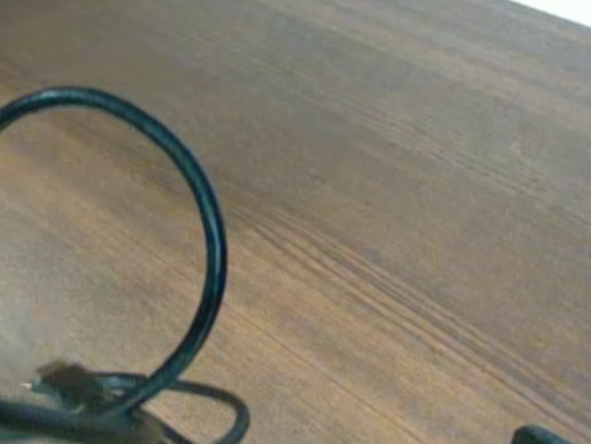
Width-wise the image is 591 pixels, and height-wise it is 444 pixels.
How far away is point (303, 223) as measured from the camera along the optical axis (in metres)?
0.594

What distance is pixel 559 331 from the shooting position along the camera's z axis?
54.1 cm

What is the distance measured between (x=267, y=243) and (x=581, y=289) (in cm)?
25.3

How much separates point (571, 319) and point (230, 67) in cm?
40.6

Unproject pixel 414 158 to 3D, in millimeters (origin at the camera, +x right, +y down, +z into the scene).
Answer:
(108, -60, 640)

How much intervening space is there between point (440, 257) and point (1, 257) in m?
0.387

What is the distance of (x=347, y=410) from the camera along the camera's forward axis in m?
0.499

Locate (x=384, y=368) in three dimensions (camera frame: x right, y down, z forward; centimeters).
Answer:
(6.5, 11.2, 51.9)

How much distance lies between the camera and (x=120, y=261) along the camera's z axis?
567mm

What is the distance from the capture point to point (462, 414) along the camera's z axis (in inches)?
19.73

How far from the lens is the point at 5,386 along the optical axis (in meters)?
0.498

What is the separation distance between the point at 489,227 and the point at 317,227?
145mm

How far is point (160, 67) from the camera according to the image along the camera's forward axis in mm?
709

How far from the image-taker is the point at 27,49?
28.60 inches

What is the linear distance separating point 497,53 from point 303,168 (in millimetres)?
255

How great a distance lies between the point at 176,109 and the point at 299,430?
1.149 feet

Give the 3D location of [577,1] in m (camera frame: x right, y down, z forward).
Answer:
(0.290, -0.231, 0.735)

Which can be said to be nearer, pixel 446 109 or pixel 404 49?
pixel 446 109

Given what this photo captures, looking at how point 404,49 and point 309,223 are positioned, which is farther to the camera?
point 404,49

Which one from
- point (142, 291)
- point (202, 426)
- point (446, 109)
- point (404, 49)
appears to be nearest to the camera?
point (202, 426)

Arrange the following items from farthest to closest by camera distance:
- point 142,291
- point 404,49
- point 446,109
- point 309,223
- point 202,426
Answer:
point 404,49 → point 446,109 → point 309,223 → point 142,291 → point 202,426

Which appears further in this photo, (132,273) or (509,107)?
(509,107)

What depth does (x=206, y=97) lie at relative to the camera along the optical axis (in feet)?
2.241
